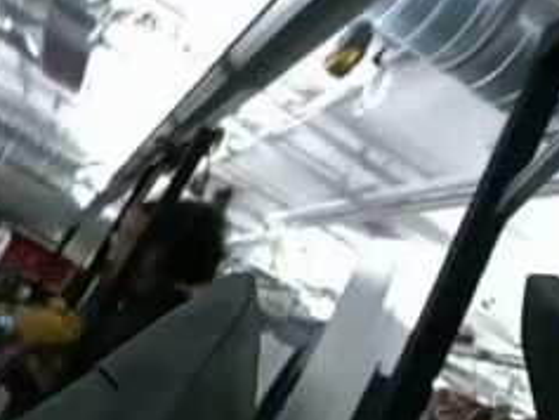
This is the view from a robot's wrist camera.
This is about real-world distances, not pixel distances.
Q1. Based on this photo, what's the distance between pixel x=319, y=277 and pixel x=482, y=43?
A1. 299 cm

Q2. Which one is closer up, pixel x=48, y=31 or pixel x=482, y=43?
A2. pixel x=482, y=43

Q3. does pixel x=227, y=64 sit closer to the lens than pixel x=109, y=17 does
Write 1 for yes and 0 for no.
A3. 1

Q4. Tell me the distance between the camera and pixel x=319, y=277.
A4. 544 cm

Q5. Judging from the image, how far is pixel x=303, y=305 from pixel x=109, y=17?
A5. 232 cm

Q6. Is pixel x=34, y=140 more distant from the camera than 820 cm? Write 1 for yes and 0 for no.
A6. 0

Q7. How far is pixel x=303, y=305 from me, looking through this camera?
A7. 543 cm

